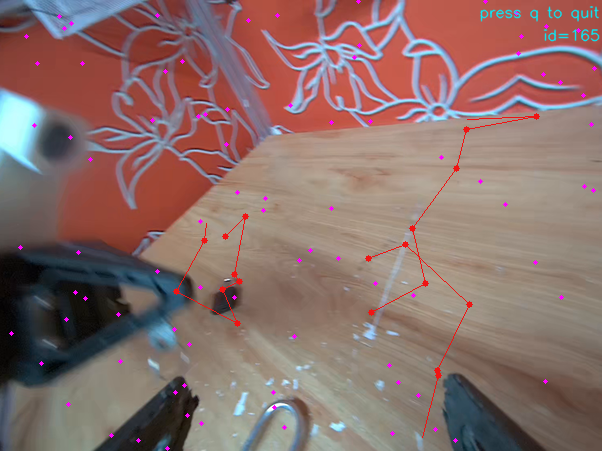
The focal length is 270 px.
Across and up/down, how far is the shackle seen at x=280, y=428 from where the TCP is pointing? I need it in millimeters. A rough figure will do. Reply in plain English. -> 30 mm to the left and 156 mm down to line up with the shackle seen at x=280, y=428.
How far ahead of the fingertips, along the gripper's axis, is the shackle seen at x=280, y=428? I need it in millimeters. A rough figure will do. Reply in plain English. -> 76 mm in the pointing direction.
